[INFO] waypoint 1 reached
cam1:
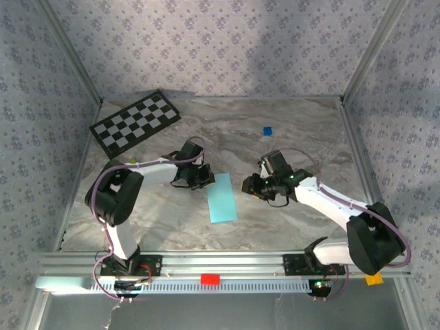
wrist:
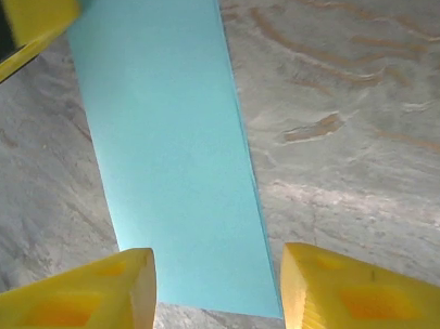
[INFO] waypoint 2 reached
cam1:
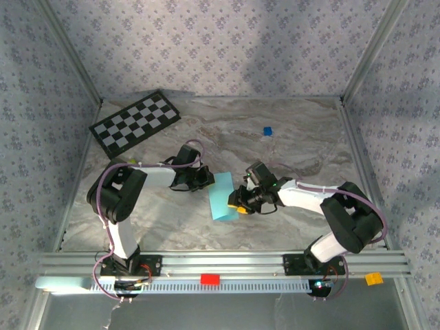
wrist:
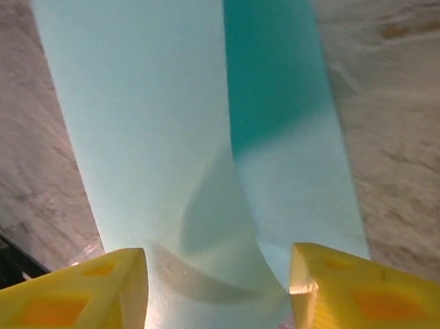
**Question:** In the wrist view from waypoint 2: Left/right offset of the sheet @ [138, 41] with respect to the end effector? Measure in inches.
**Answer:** 0.9 in to the left.

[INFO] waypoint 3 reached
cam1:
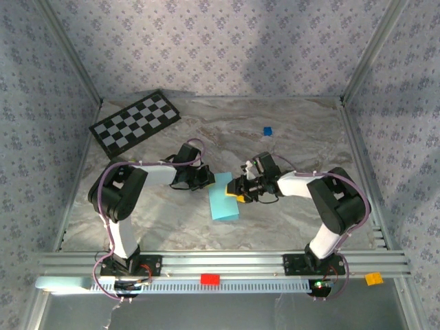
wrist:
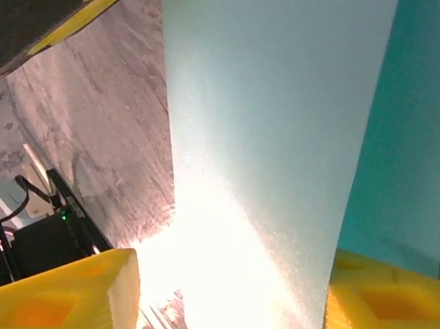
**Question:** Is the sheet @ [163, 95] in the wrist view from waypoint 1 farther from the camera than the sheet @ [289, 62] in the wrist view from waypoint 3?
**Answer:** Yes.

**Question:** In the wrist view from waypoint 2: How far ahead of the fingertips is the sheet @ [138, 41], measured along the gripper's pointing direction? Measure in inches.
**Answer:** 1.9 in.

